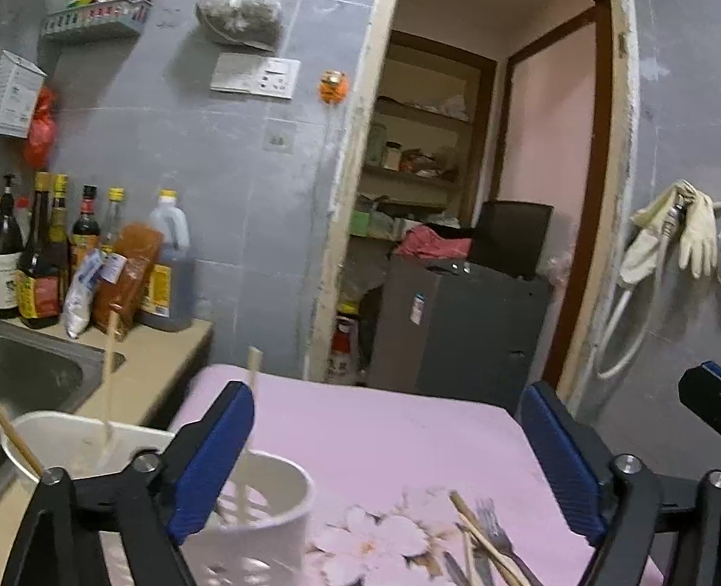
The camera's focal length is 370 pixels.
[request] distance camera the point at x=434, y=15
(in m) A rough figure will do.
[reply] Estimated at 1.71 m.
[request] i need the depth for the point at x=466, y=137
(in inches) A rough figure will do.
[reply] I'd estimate 77 in.
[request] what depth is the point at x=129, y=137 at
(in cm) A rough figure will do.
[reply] Depth: 61 cm.
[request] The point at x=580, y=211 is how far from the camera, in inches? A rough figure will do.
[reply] Looks like 45 in.
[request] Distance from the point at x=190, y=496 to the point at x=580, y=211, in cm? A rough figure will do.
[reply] About 140 cm apart.
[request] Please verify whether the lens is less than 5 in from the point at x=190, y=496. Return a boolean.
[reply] True
